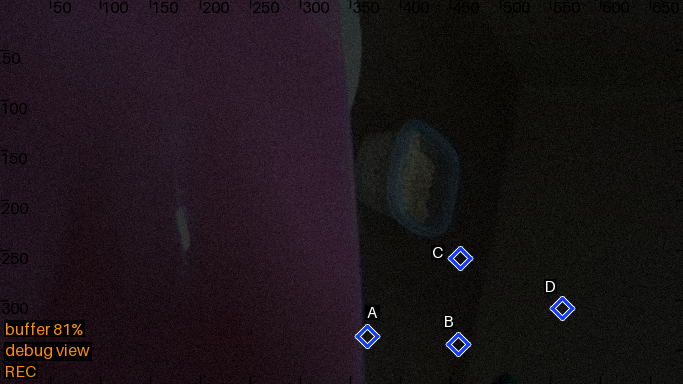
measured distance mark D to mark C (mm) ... 212
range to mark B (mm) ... 956
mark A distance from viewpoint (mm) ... 693
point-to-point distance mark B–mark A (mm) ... 328
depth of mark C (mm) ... 918
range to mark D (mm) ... 938
